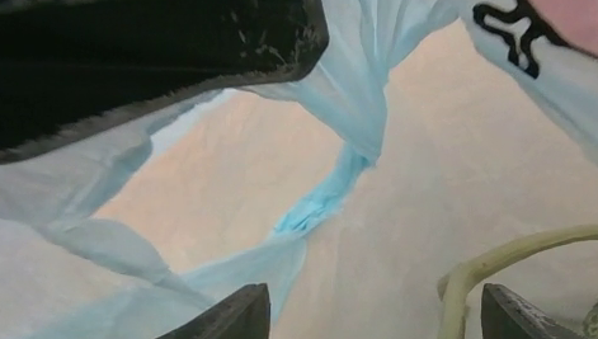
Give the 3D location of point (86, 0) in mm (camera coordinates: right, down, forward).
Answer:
(-27, -22, 78)

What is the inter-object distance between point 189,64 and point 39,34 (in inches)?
1.04

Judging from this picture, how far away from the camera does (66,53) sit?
82 millimetres

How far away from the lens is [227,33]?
0.100 m

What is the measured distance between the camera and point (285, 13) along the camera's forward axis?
0.342ft

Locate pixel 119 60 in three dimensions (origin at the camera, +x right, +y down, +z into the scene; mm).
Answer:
(-26, -16, 89)

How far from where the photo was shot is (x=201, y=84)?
0.102 meters

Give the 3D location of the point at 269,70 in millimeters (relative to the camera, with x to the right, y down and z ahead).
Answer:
(-5, -19, 112)

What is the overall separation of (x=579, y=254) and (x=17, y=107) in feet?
0.704

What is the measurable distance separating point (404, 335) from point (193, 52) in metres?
0.156

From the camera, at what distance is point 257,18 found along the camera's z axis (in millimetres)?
101

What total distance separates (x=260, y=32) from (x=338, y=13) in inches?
0.78

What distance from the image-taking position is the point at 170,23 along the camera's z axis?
91 mm

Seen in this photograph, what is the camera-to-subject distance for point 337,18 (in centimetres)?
11.6

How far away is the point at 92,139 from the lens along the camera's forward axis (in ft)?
0.304

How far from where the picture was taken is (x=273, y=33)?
0.106 m
